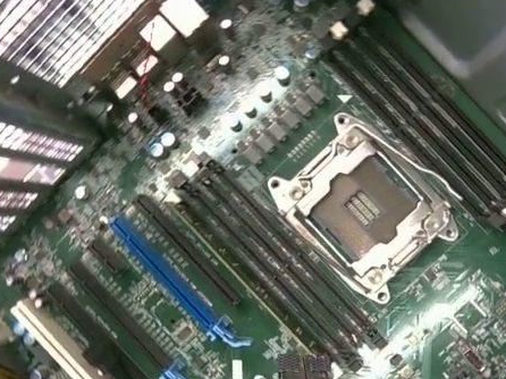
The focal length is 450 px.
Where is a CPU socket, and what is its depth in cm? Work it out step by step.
Location: (362, 203)
Endpoints: (318, 153), (416, 256)
Apparent size = √((416 − 318)² + (256 − 153)²) = 142 px
Actual size ≈ 8.5 cm
Depth = focal length × actual size / apparent size = 450 × 8.5 / 142 = 26.9 cm
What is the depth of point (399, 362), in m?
0.28
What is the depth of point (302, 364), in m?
0.14
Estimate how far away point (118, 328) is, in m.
0.29
